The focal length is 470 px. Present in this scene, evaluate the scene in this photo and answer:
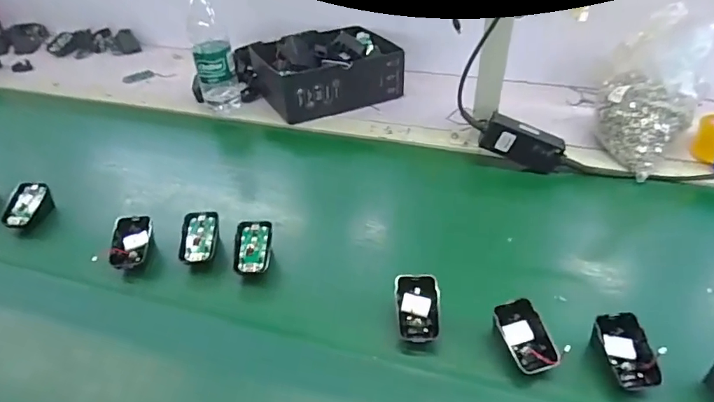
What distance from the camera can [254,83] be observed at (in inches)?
36.00

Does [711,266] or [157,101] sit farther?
[157,101]

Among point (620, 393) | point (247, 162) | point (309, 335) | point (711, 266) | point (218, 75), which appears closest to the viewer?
point (620, 393)

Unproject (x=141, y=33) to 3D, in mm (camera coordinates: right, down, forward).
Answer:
(-539, -418, 1184)

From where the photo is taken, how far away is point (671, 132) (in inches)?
27.62

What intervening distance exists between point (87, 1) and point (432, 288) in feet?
3.836

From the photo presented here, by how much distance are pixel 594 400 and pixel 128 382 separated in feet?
1.524

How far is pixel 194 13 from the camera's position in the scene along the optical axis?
778 millimetres

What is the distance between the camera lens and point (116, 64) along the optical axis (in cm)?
113.5

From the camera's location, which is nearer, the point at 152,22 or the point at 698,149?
the point at 698,149

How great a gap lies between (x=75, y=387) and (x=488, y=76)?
633 mm

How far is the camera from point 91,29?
1.184 meters

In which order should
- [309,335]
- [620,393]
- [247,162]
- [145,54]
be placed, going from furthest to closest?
[145,54], [247,162], [309,335], [620,393]

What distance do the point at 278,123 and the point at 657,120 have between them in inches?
23.73

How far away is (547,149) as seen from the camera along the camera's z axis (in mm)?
689

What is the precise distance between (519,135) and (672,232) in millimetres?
296

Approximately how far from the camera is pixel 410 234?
34.92 inches

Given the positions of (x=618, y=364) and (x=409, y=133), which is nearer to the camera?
(x=618, y=364)

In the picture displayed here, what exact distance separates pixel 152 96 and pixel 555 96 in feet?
2.702

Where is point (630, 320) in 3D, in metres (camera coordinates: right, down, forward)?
(0.266, 0.116, 0.460)

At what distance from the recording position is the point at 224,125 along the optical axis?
918 millimetres

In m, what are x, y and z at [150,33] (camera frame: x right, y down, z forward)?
(-0.515, -0.419, 1.181)

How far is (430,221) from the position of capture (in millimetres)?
859
